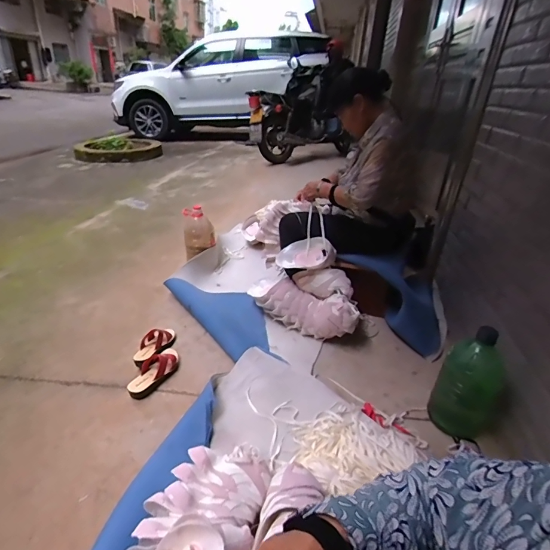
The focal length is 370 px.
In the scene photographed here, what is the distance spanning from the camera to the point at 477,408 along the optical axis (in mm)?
1050

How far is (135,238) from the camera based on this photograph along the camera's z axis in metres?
2.471

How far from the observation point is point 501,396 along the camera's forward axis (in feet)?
3.350

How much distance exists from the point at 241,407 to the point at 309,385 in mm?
270

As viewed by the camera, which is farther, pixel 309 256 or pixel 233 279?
pixel 233 279

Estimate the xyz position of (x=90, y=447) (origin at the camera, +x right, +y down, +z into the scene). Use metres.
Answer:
(-0.535, 0.501, 1.066)

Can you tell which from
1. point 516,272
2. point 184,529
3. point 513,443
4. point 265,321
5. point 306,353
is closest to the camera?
point 184,529

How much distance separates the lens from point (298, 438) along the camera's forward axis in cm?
106.6

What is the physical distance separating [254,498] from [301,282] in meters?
0.905

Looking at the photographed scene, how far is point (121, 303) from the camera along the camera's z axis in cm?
171.7

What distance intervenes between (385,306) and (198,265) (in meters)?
0.949

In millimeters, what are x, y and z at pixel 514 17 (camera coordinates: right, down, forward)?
(1059, -1138, 1623)

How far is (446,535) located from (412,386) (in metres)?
1.089

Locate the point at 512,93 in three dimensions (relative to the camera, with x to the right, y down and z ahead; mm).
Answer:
(887, -679, 1374)

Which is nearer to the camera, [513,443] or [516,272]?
[513,443]

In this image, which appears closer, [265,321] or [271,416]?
[271,416]

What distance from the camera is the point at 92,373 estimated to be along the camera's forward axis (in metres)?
1.334

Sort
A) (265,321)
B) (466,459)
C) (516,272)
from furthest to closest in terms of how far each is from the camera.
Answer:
(265,321), (516,272), (466,459)

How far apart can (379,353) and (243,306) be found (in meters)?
0.616

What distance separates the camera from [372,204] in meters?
1.461

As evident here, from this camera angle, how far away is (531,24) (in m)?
1.418

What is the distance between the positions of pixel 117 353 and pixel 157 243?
1.088 metres

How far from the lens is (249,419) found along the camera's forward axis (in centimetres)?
108.8
